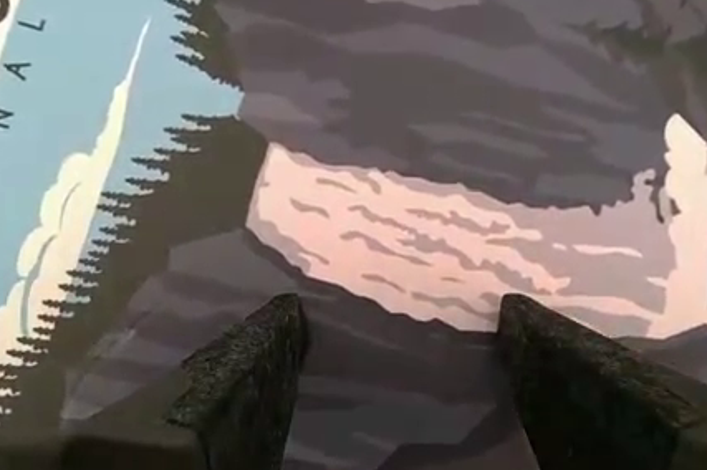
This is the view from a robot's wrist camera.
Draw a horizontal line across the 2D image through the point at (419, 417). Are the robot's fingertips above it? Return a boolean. true
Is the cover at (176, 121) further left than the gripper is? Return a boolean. true
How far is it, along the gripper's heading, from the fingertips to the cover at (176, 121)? 11 millimetres
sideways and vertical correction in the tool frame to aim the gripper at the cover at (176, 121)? 46 millimetres to the left, 39 millimetres up
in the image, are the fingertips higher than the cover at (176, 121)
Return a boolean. false
